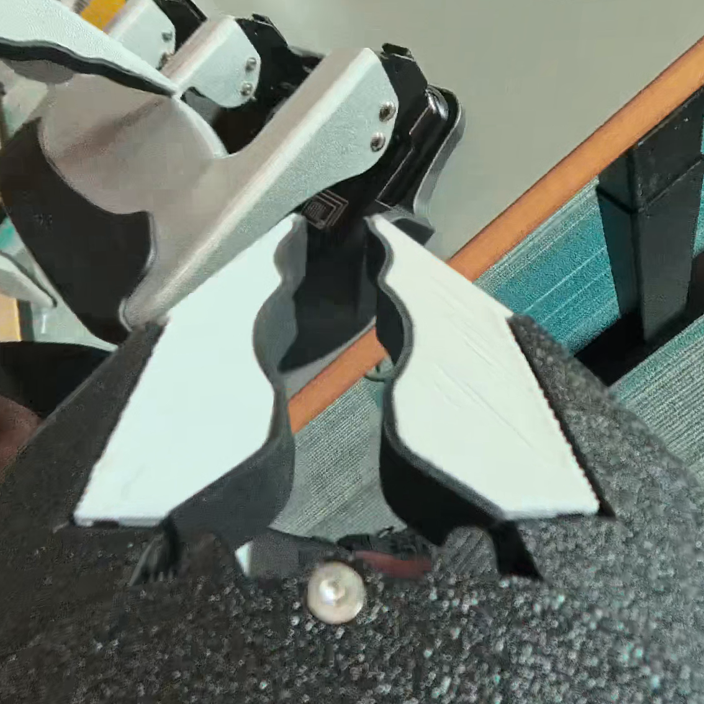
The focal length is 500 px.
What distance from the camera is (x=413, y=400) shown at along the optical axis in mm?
81

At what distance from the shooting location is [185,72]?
9.37 inches

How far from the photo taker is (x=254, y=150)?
186 millimetres

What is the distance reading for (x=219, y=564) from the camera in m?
0.061

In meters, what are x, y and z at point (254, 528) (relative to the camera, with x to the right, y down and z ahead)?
(-0.015, 0.025, 0.079)

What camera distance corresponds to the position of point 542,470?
73mm

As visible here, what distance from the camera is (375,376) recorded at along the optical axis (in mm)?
1111

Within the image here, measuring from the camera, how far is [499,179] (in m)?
0.214

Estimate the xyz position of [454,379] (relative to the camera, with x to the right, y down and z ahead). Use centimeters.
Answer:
(1.7, 0.4, 8.5)

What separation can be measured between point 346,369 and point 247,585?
0.614 ft

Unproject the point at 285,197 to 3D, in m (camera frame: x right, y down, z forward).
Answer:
(-0.026, -0.062, 0.189)

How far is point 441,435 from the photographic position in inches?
3.01

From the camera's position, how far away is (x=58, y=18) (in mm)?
189
